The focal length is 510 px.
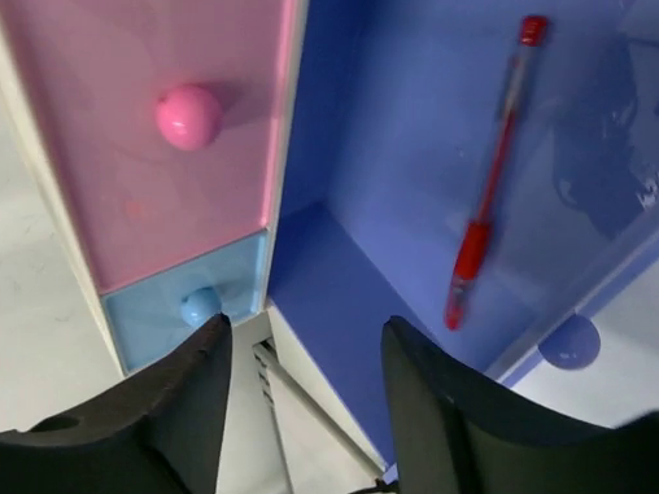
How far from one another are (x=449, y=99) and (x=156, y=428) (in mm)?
190

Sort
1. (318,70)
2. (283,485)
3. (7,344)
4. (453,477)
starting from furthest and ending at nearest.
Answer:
(283,485) → (7,344) → (318,70) → (453,477)

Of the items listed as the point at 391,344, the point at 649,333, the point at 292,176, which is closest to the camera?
the point at 391,344

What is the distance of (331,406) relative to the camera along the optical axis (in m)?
0.49

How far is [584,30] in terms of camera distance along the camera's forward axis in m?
0.16

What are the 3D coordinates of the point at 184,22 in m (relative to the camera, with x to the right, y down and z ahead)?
(-0.038, -0.060, 0.134)

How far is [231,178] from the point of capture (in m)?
0.19

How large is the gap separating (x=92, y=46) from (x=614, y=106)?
6.14 inches

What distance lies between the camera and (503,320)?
0.24 meters

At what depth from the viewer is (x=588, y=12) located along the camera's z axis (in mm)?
161

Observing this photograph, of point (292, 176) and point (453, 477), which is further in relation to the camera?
point (292, 176)

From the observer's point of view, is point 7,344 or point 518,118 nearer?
point 518,118

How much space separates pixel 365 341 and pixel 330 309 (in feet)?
0.09

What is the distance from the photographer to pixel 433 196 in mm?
252

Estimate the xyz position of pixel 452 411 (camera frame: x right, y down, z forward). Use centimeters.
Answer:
(1.9, 2.5, 7.9)

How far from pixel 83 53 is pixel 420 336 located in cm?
10.8

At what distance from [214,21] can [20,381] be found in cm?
50.1

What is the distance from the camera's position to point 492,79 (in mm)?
200

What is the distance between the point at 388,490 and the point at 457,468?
15.17 inches

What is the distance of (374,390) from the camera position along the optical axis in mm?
266

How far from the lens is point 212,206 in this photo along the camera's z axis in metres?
0.20

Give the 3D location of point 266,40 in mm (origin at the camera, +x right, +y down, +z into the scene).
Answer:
(-19, -62, 154)

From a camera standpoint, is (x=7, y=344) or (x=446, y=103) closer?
(x=446, y=103)
